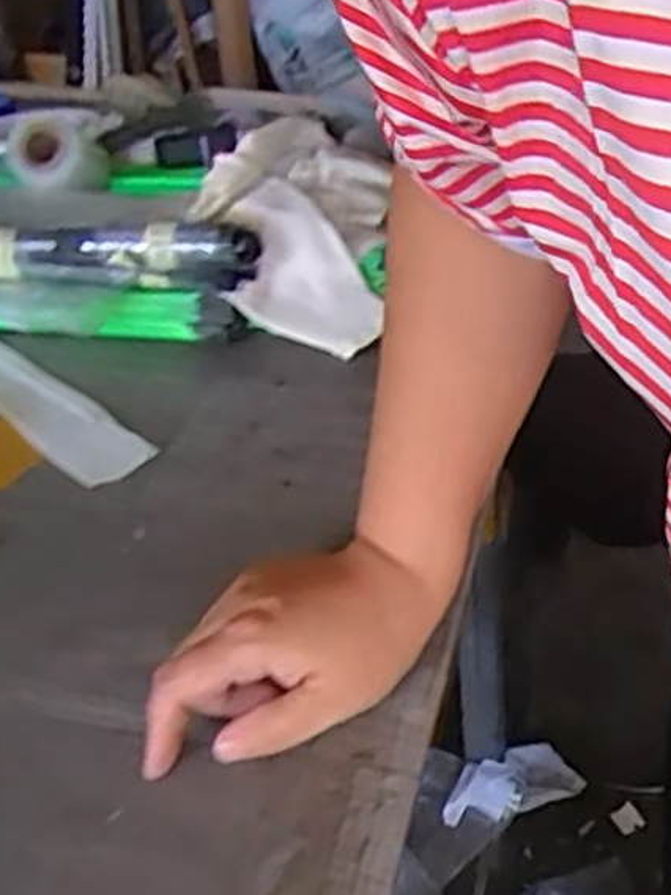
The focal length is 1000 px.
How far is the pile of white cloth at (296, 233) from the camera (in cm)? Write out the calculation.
Endpoints: (300, 117), (302, 345)
True size ≈ 14.9 cm
Apparent size = √((302 - 300)² + (345 - 117)²) = 228 px
Distance = focal length × true size / apparent size = 1000 × 14.9 / 228 = 65.4 cm
